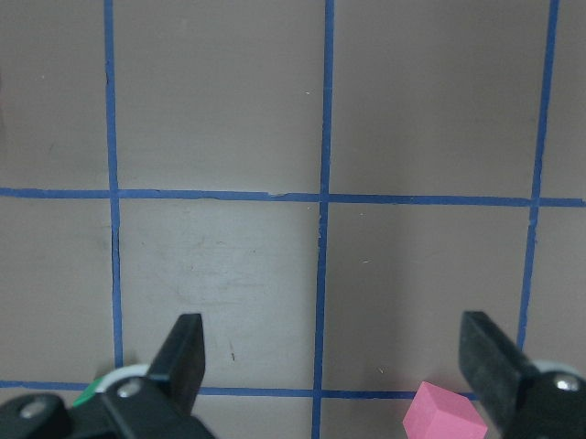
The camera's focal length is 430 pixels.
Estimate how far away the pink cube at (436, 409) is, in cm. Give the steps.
Physical span ≈ 7.7 cm
Opposite edges: (407, 409), (477, 409)
Span in the image = 477 − 407 = 70 px
Depth = focal length × physical span ÷ span in the image = 430 × 7.7 ÷ 70 = 47.3 cm
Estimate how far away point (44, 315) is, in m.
0.499
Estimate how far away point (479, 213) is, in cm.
48.2
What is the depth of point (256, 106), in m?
0.468
